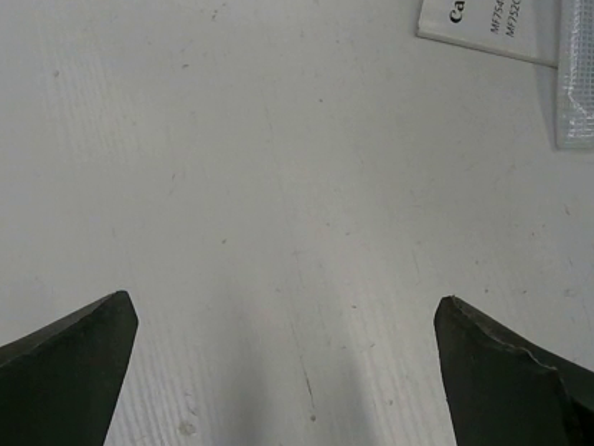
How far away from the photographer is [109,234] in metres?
0.268

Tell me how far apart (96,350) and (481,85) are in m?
0.237

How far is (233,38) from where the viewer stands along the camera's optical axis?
29.8 centimetres

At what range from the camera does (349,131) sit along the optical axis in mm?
282

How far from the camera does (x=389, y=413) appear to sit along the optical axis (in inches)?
9.59

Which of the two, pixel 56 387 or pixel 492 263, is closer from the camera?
pixel 56 387

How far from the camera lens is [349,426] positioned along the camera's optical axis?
24.2 cm

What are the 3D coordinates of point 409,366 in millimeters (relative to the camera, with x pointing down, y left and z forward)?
(65, -51, 249)

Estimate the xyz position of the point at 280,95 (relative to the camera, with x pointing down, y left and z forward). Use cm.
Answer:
(-6.4, 0.8, 28.8)

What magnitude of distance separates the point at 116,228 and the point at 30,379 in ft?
0.587

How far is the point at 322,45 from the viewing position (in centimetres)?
29.6

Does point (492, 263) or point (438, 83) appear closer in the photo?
point (492, 263)

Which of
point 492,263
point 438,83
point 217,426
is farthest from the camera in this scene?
point 438,83

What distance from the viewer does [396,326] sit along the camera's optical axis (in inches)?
10.01

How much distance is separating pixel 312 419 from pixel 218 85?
0.556 ft

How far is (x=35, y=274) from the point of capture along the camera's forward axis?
26.2 cm

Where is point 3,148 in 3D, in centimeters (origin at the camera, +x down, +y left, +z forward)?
(-3.7, 14.5, 28.1)

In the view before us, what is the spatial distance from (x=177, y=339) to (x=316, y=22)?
177 mm

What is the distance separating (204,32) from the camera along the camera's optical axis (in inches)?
11.75

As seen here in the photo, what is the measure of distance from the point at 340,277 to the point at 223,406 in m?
0.078

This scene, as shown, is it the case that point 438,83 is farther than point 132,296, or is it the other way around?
point 438,83

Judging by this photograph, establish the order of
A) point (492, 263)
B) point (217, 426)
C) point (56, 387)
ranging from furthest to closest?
point (492, 263)
point (217, 426)
point (56, 387)

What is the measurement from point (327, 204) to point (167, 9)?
0.137 metres
